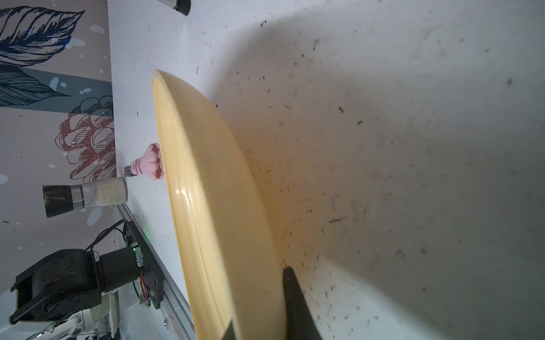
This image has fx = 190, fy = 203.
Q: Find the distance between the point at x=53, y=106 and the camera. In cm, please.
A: It's about 46 centimeters away.
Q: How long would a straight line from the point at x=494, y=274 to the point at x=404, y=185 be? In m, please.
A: Best guess: 0.04 meters.
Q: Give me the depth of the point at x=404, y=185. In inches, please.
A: 3 inches, roughly.
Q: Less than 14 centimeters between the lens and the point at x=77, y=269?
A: no
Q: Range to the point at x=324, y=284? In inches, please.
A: I'd estimate 4 inches.
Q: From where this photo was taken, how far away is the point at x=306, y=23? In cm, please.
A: Somewhere near 11 centimeters.
